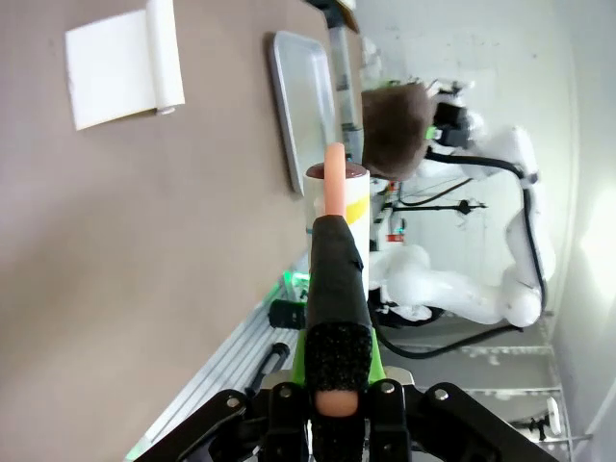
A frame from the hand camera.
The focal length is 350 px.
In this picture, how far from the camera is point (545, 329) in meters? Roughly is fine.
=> 3.3
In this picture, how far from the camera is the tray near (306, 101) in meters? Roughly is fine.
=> 0.8
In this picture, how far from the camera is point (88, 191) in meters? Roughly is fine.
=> 0.3
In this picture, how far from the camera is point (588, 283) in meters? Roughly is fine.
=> 2.4
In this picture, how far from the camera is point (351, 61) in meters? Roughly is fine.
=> 1.8
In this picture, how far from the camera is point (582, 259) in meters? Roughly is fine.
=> 2.6
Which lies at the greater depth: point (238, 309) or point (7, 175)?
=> point (238, 309)
